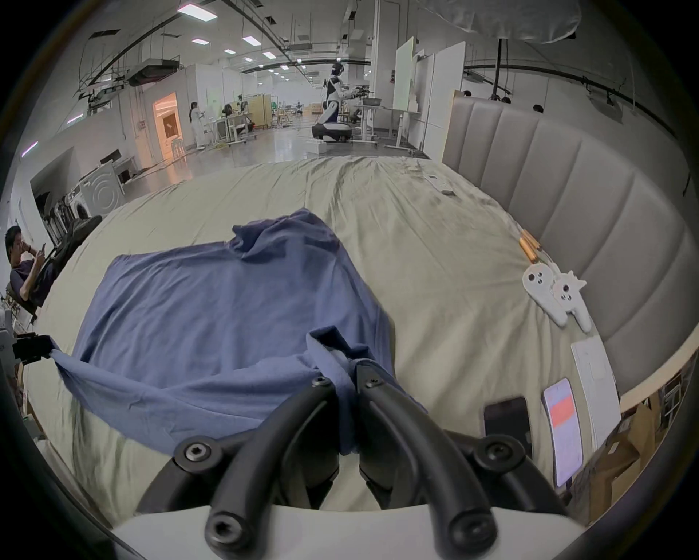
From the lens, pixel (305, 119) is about five hundred centimetres away.
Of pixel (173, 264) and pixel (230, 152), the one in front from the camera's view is pixel (173, 264).
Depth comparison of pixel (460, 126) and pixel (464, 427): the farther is pixel (460, 126).
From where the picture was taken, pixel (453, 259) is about thirty-five centimetres away.
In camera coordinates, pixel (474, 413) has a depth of eighteen centimetres.
